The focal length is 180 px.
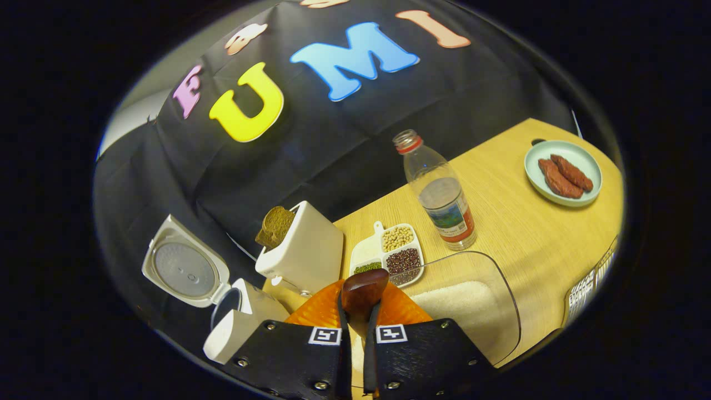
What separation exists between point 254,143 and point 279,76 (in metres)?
0.284

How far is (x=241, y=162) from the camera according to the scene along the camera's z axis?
566 mm

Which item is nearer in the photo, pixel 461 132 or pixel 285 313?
pixel 285 313

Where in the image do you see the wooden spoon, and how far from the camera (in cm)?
(362, 297), 9.1 cm

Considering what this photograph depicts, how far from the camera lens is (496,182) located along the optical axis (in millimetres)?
296

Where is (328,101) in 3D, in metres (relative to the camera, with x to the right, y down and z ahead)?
(-0.090, -0.353, 0.460)

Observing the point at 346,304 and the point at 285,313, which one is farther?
the point at 285,313

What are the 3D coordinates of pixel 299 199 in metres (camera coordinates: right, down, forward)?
(-0.218, -0.016, 0.647)

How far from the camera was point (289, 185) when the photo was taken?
61.7cm

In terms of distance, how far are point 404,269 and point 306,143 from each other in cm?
49.7

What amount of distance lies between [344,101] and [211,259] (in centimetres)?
59.2

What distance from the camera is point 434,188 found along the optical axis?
0.648 ft

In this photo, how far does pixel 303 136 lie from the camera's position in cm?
52.1

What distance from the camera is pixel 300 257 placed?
0.321 meters

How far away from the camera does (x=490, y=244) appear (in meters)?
0.223

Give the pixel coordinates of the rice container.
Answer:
(488, 294)

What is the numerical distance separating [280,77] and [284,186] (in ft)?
1.495

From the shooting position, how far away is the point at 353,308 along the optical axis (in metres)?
0.091

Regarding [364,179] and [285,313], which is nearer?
[285,313]
